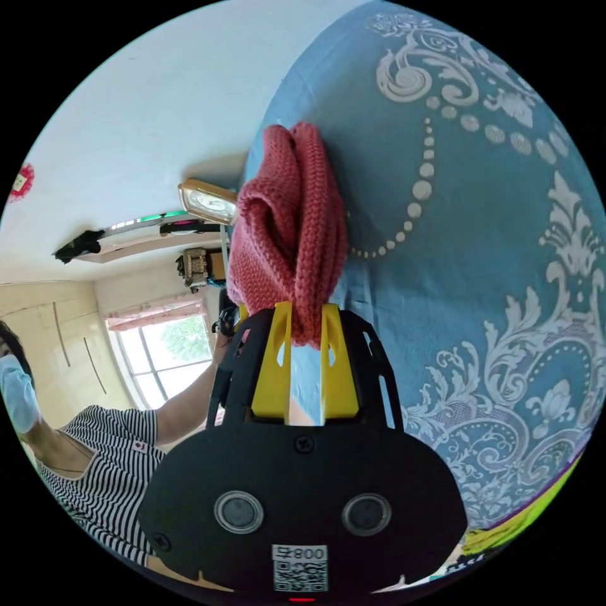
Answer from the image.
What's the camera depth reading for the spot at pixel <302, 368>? Roughly 52.5 cm.
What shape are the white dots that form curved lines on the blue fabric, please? Round, like beads
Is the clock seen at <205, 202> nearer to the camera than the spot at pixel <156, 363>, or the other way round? The clock seen at <205, 202>.
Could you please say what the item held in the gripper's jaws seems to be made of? It seems to be made of knitted yarn.
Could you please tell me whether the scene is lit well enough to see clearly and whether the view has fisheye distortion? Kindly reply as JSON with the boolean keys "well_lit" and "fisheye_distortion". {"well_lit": true, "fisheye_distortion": true}
